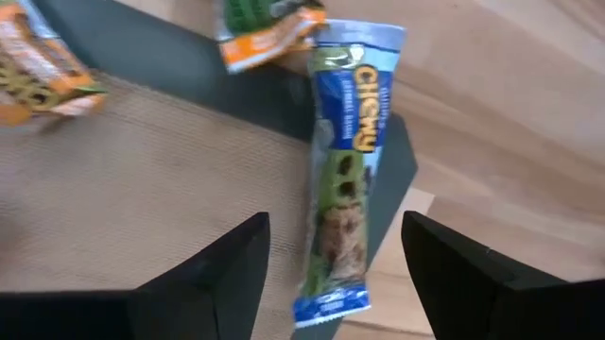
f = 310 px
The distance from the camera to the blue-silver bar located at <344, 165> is 4.9 in.
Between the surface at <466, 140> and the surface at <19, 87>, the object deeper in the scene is the surface at <466, 140>.
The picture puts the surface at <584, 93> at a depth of 6.2 in.
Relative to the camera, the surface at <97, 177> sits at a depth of 5.3 in.
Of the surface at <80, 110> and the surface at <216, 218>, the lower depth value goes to the surface at <80, 110>.
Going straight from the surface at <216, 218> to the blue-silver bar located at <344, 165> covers 2.7 in.
